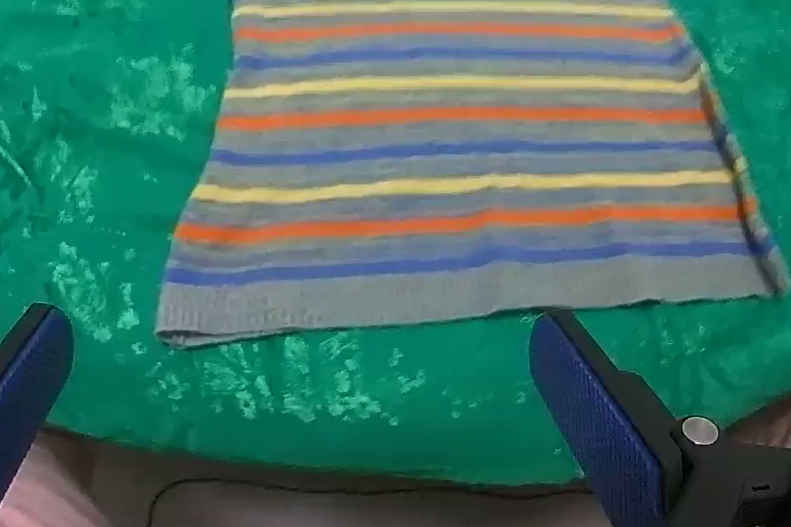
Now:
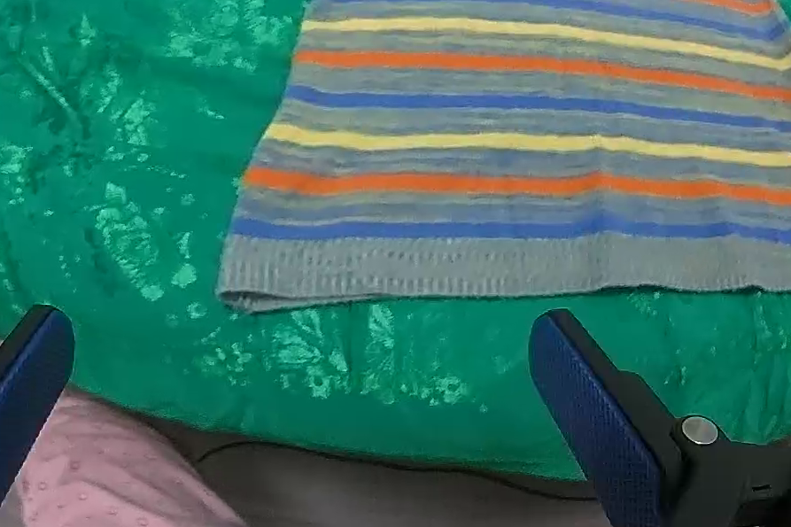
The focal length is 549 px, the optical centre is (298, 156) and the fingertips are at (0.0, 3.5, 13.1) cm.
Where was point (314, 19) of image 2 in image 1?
[234, 86]
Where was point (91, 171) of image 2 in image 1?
[46, 233]
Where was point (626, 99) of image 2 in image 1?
[523, 138]
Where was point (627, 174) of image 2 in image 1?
[520, 208]
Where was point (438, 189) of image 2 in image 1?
[344, 234]
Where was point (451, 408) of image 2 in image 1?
[363, 423]
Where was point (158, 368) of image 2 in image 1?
[112, 400]
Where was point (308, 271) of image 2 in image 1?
[230, 311]
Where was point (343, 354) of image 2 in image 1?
[265, 380]
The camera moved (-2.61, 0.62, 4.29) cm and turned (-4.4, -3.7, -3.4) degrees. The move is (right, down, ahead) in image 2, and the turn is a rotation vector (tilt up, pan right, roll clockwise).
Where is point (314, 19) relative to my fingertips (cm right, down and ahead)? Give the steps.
Match in image 1: (234, 86)
Lens distortion: small
With the camera's turn undone = (234, 86) rotated by (4.4, 3.7, 3.4) degrees = (275, 40)
Disparity in x = 275 - 314 = -39 px
Pixels from centre = 275 - 298 = -23 px
Depth = (focal length × move right - pixels from centre × move ahead) / disparity = (549 × (-2.61) - (-23) × 4.29) / (-39) = (-1432.89 - (-98.67)) / (-39) = -1334.22 / (-39) = 34.2 cm
Right of the camera ≈ 1.0 cm
Down from the camera ≈ -8.7 cm
From the fingertips = (right, down, depth) - fingertips = (1.0, -8.7, 34.2) - (0.0, 3.5, 13.1) = (1.0, -12.2, 21.1) cm
Would the fingertips close on that exact spot? no
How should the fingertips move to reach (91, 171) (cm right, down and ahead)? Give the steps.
Match in image 1: (46, 233)
Lens distortion: too large to triangulate
Depth by eye ≈ 29.2 cm
Right of the camera ≈ -11.6 cm
Down from the camera ≈ 0.8 cm
From the fingertips = (right, down, depth) - fingertips = (-11.6, 0.8, 29.2) - (0.0, 3.5, 13.1) = (-11.6, -2.7, 16.1) cm
Would the fingertips close on that exact spot? no
